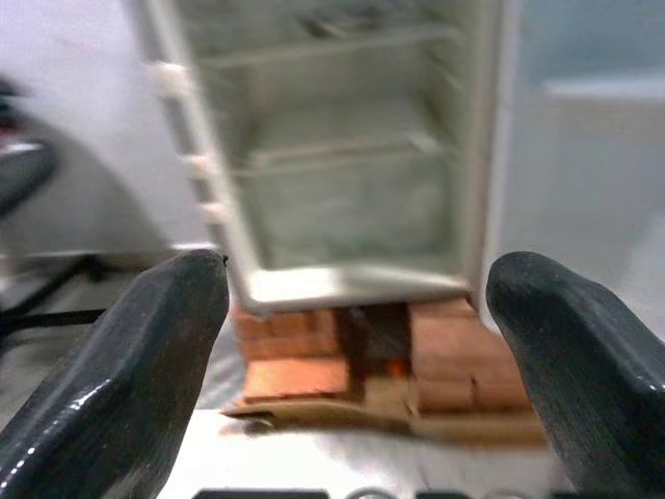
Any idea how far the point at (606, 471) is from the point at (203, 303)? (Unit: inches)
3.0 in.
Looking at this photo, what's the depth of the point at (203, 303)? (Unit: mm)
85 mm.
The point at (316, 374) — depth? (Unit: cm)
87.1 cm.
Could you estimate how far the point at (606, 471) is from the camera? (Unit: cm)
6.5 cm.
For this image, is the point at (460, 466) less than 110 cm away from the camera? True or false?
True.
